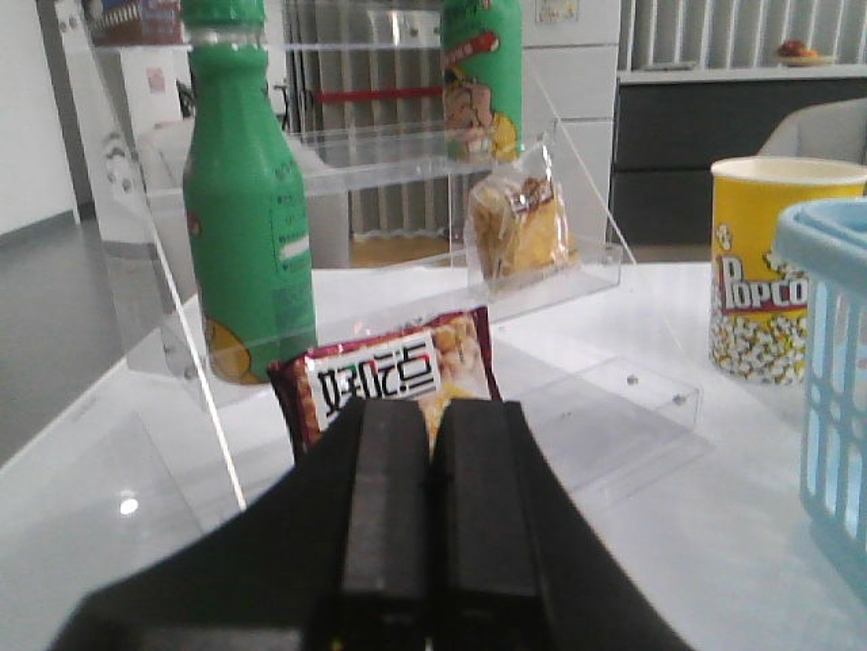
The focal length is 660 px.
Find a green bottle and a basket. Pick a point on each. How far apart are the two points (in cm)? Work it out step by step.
Green bottle: at (245, 202), depth ≈ 35.1 cm
Basket: at (820, 233), depth ≈ 32.9 cm
Difference across the image ≈ 29.0 cm
Depth difference = 35.1 - 32.9 = 2.2 cm
Straight-line distance = √(difference across the image² + depth difference²) = √(29.0² + 2.2²) = 29.1 cm
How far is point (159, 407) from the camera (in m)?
0.58
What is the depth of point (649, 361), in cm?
63.9
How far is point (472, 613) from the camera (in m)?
0.07
